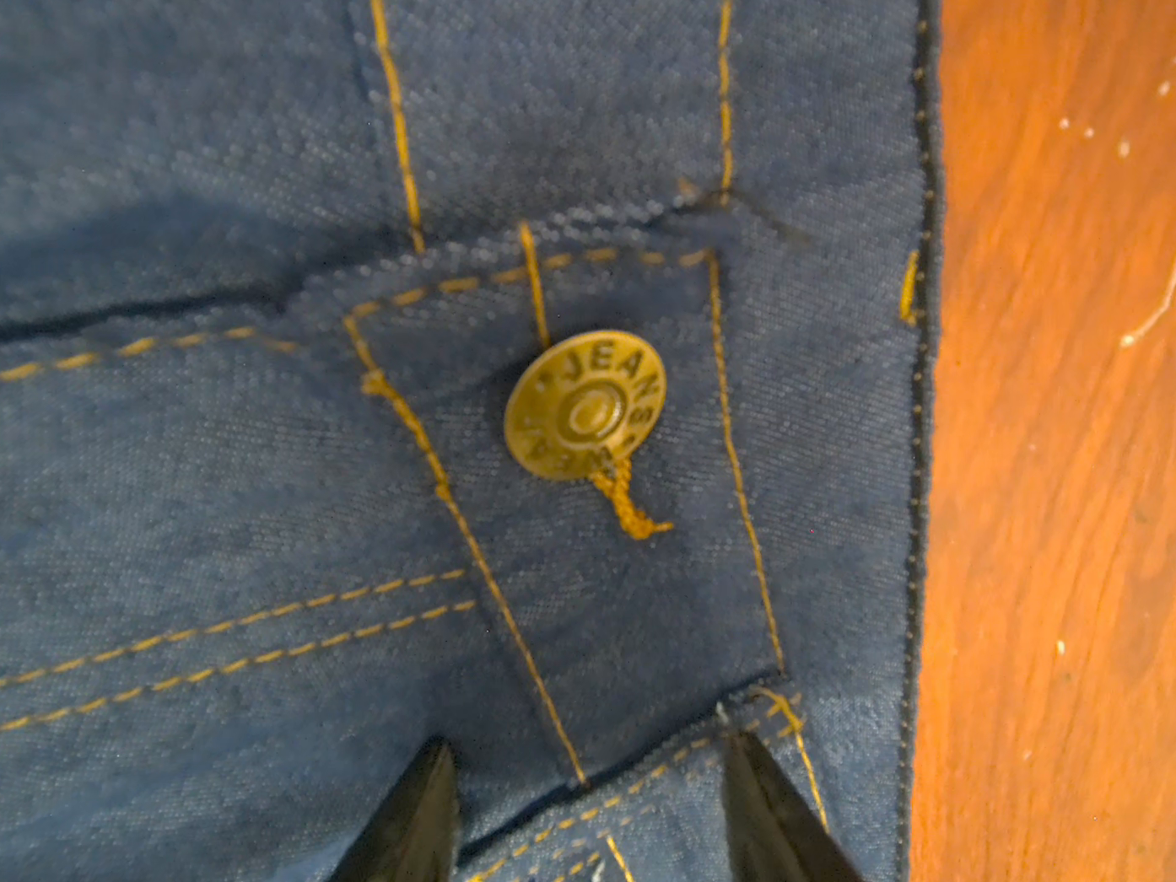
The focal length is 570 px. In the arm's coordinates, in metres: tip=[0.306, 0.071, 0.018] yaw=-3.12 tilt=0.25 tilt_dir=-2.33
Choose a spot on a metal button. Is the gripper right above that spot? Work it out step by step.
Metal button: at (585, 407)
Going straight down, the gripper lands at: (595, 770)
Error right in the image: about -0.002 m
Error up in the image: about 0.059 m
Image right, in the arm's axes = (cos(yaw), sin(yaw)) = (cos(-3.12), sin(-3.12)) = (-1.000, -0.022)
Image up, in the arm's axes = (-sin(yaw), cos(yaw)) = (0.022, -1.000)
Move = error right * image right + error up * image up = -0.002 * (-1.000, -0.022) + 0.059 * (0.022, -1.000) = (0.003, -0.059) m
Goal = tip + move = (0.306, 0.071) + (0.003, -0.059) = (0.309, 0.012) m
Distance to move = sqrt(0.003^2 + (-0.059)^2) = 0.059 m
Lined up (within 0.02 m)? 0.059 >= 0.02, so no
